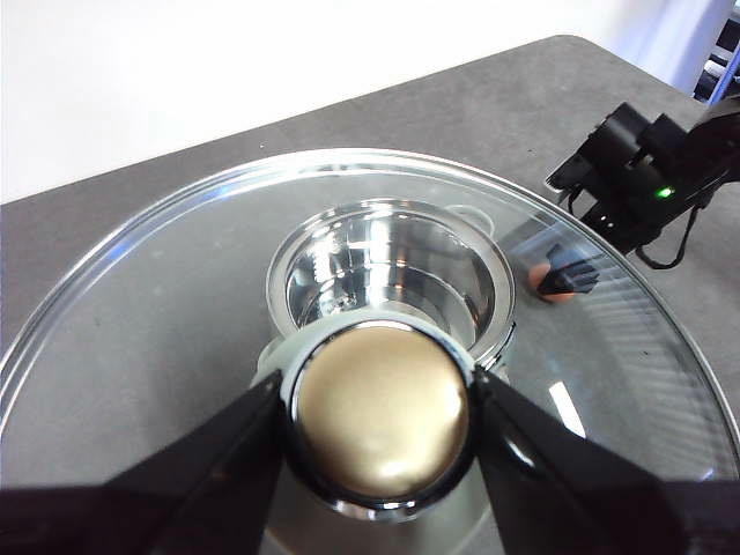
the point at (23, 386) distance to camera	7.0 in
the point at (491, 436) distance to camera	4.2 in
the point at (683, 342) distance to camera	8.4 in
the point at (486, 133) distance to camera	35.4 in
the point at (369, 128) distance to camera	35.4 in
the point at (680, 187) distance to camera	17.9 in
